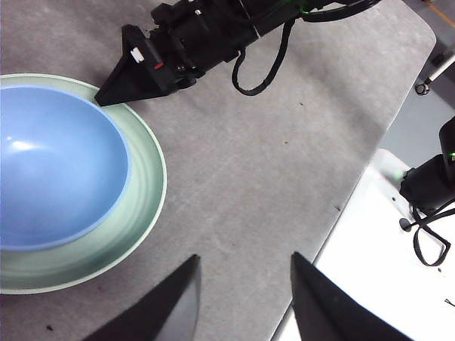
Compared with the jaws, the plate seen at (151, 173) is off to the left.
In this image, the bowl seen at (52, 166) sits on the gripper's left.
In this image, the depth of the plate is roughly 13.1 inches.
Counting only the direction the gripper points, the bowl is ahead of the jaw tips by 7.5 inches.
